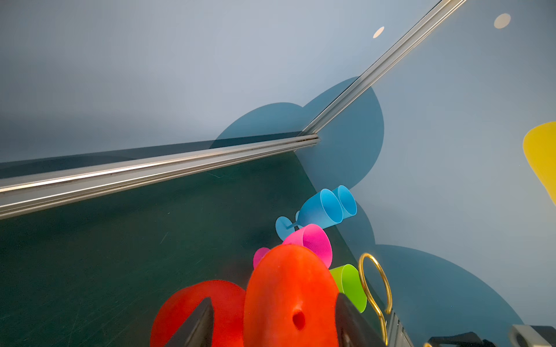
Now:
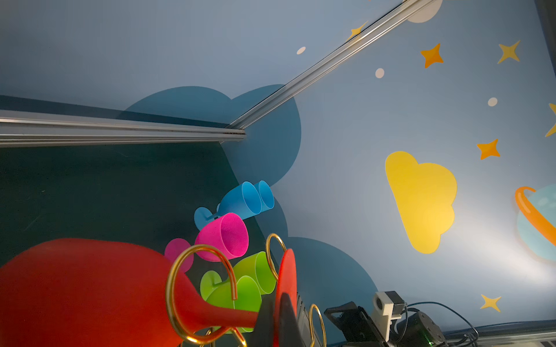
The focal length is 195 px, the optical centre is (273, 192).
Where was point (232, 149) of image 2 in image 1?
[306, 155]
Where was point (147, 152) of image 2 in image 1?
[234, 171]
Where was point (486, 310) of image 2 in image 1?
out of view
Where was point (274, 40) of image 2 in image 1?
[346, 33]
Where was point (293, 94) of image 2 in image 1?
[371, 83]
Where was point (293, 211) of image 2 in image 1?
[379, 215]
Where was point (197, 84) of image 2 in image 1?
[270, 102]
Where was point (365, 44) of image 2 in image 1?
out of view
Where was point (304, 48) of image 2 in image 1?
[382, 28]
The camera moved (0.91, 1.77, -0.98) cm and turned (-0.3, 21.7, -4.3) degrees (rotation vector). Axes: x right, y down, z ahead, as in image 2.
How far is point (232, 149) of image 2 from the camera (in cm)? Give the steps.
In image 1: (306, 155)
Lens distortion: small
Corrected for the turn = (306, 155) rotated by (0.3, -21.7, 4.3) degrees = (234, 153)
Parallax in y = 153 - 149 = 4 px, too small to triangulate
Depth ~ 81.3 cm
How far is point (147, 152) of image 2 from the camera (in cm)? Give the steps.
In image 1: (234, 171)
Lens distortion: small
Corrected for the turn = (234, 171) rotated by (0.3, -21.7, 4.3) degrees = (149, 160)
Parallax in y = 160 - 152 = 8 px, too small to triangulate
Depth ~ 45.7 cm
